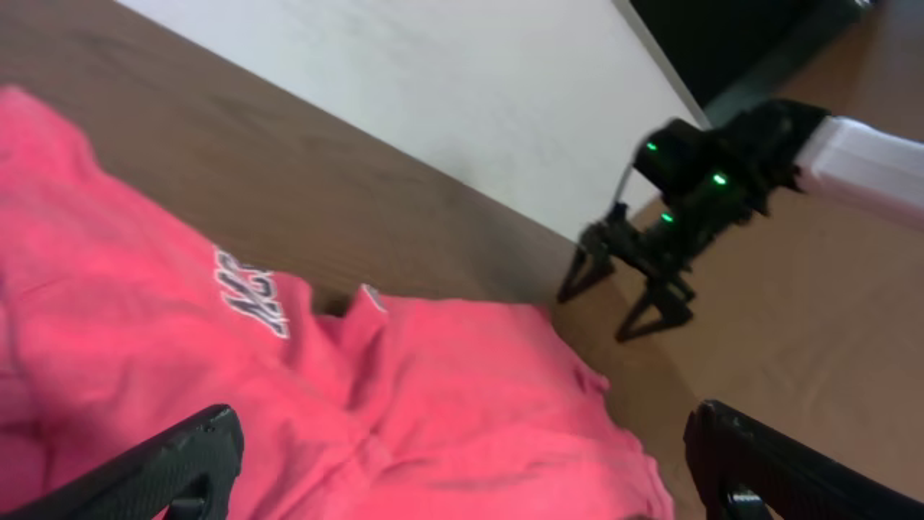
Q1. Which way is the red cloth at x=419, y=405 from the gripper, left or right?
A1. Left.

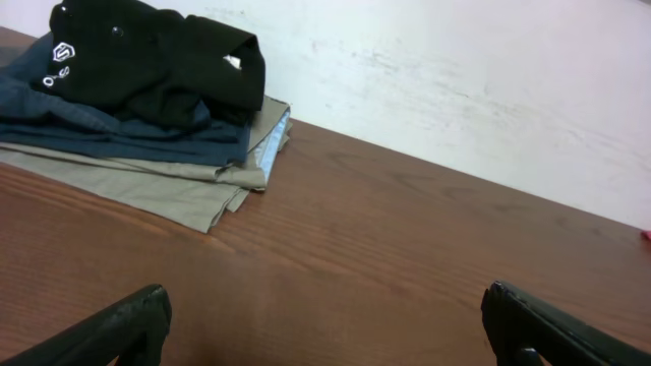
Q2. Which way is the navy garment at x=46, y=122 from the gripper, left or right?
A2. Left.

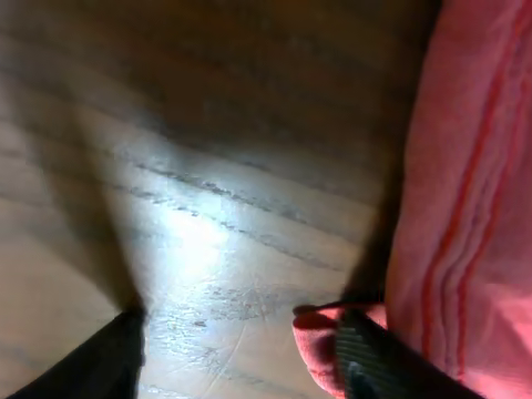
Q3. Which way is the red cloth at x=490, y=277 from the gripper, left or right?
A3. Right.

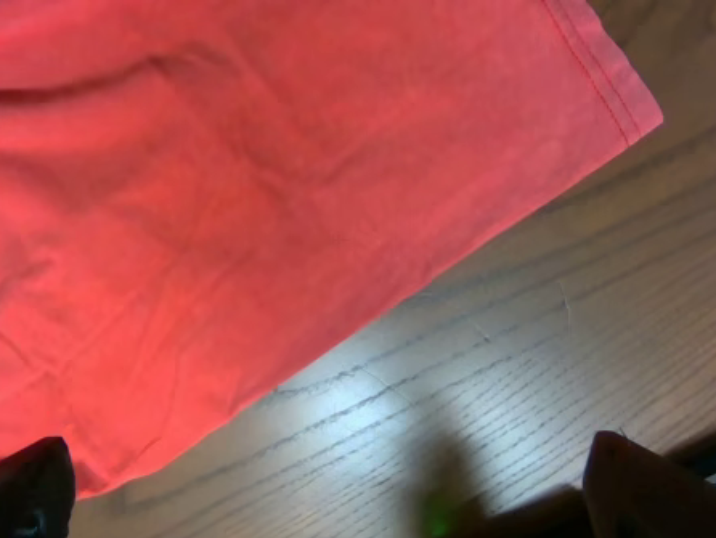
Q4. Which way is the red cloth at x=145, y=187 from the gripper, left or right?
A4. Left.

